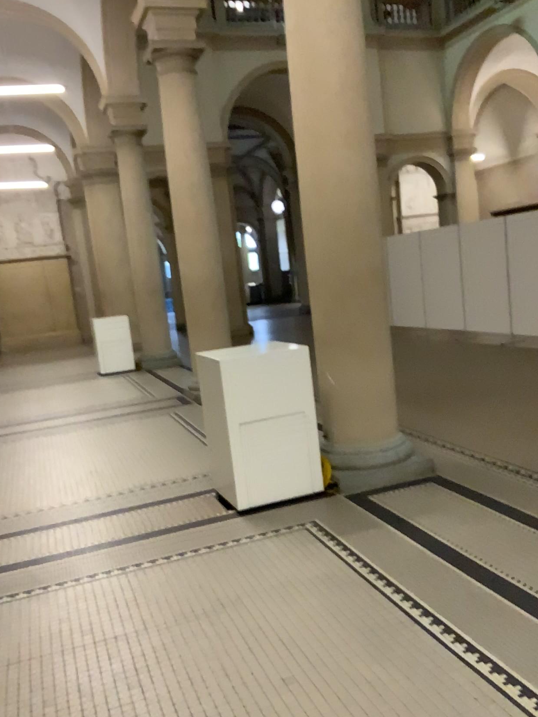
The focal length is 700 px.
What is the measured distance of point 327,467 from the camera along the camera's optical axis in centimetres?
471

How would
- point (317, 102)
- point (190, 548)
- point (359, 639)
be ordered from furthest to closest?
point (317, 102) → point (190, 548) → point (359, 639)

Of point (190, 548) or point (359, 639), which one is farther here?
point (190, 548)

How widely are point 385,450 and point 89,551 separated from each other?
2038 millimetres

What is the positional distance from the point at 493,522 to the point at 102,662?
7.11ft

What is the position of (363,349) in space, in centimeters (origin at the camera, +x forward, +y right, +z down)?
(467, 63, -6)

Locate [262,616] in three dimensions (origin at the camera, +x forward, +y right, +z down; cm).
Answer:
(303, -3, 113)

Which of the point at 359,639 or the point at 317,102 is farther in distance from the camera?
the point at 317,102

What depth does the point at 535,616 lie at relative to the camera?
9.00ft

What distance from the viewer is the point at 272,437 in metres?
4.43

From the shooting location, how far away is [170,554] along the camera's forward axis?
12.7 ft

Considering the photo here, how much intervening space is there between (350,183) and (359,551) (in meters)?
2.30

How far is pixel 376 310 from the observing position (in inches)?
185

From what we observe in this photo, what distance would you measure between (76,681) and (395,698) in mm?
1233

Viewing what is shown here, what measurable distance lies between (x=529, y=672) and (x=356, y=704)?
619 mm

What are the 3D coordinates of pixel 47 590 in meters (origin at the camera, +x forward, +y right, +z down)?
(3.60, -1.14, 1.20)

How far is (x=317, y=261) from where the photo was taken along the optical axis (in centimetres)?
461

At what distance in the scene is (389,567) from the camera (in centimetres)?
336

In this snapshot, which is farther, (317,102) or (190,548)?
(317,102)

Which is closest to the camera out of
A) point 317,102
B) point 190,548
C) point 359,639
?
point 359,639

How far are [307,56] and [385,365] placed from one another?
6.79ft

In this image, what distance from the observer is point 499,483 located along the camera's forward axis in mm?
4331

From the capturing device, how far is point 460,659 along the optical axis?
2.53m
